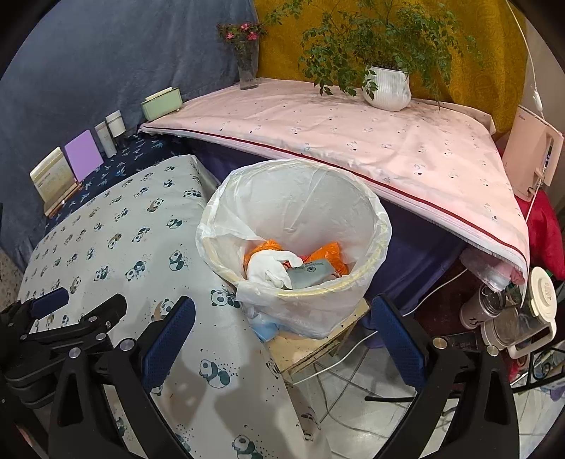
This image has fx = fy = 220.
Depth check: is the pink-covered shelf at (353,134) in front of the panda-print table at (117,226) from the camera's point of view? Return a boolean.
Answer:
false
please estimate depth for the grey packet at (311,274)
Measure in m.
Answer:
0.345
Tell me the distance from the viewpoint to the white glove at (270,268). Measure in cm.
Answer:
34.7
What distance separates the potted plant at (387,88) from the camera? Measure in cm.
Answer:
46.5
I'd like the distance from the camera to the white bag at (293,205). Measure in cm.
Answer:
41.5
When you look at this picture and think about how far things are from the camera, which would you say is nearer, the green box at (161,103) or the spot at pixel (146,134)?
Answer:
green box at (161,103)
